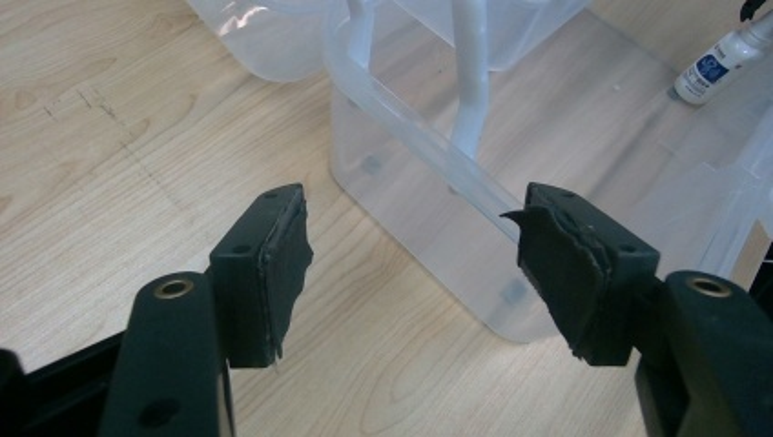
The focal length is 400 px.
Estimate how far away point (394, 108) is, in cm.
15.4
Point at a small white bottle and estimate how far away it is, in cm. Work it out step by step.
Pixel: (737, 50)
Endpoints: (717, 44), (741, 74)
Apparent size = sqrt((741 - 717)^2 + (74 - 44)^2) = 38 px
Actual size: about 2.8 cm
Distance = focal length * actual size / apparent size = 400 * 2.8 / 38 = 29.5 cm
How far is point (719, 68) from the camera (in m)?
0.297
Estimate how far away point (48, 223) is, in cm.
21.5
